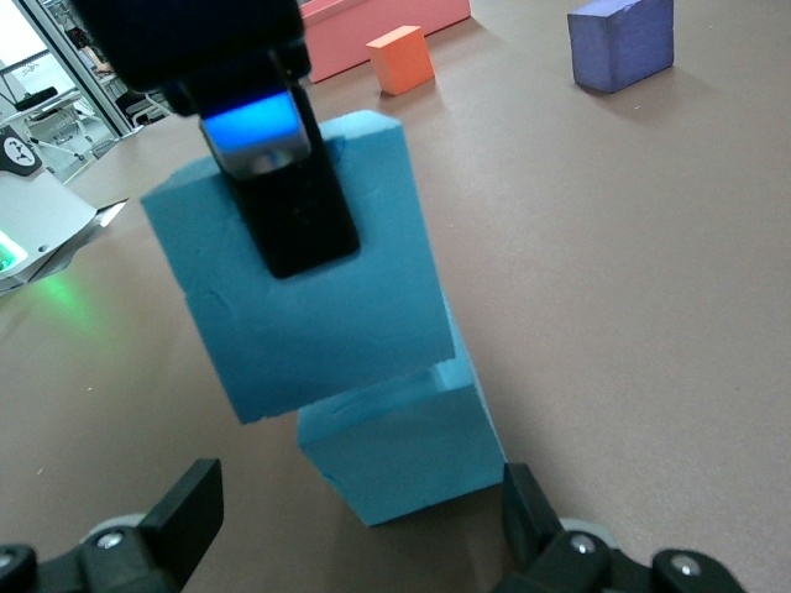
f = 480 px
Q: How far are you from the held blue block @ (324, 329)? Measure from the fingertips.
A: around 2.4in
